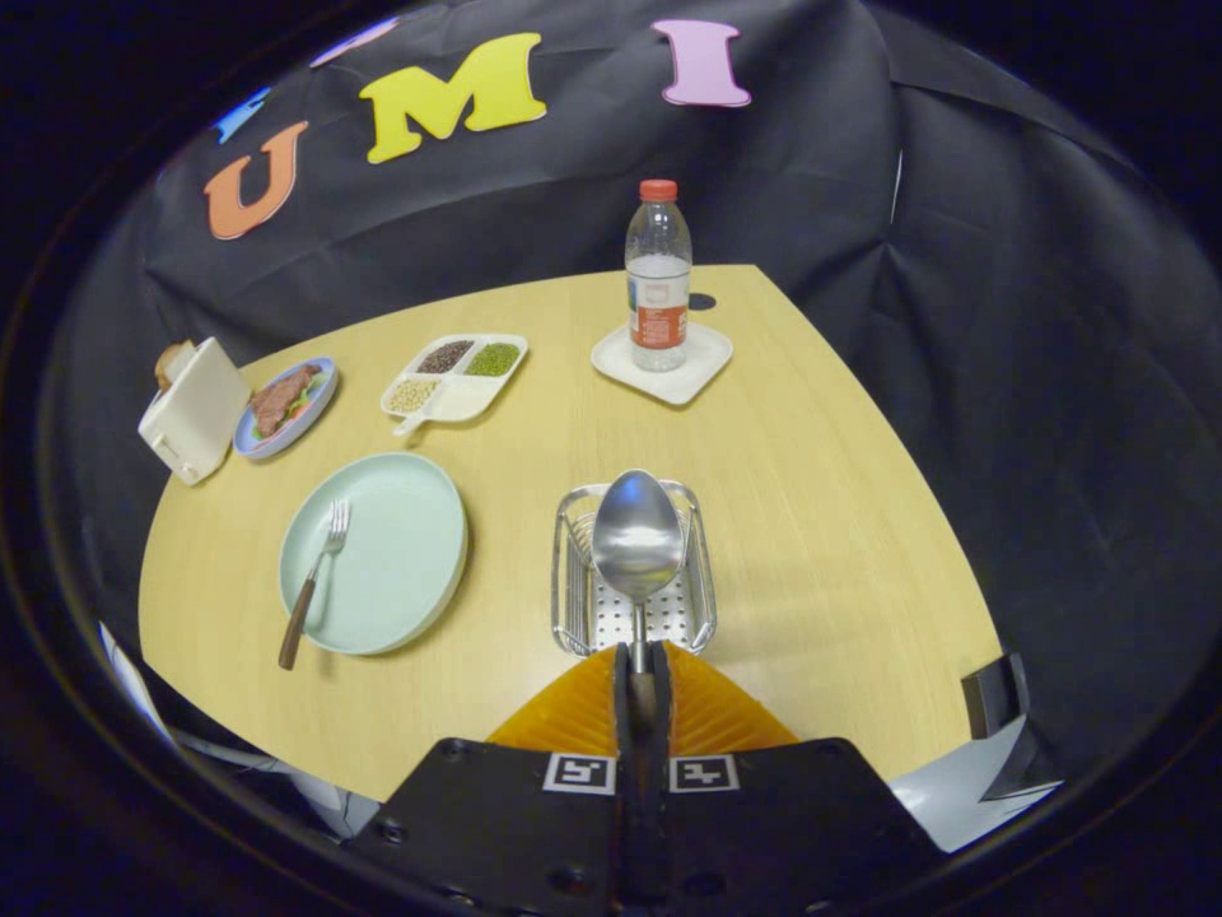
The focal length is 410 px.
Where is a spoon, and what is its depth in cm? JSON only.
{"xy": [637, 549], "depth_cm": 15.6}
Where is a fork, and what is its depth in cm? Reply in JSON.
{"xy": [343, 504], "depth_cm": 30.5}
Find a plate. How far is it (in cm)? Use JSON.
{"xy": [387, 581], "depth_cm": 26.5}
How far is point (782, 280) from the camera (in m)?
0.80
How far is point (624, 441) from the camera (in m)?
0.37
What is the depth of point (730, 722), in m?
0.08
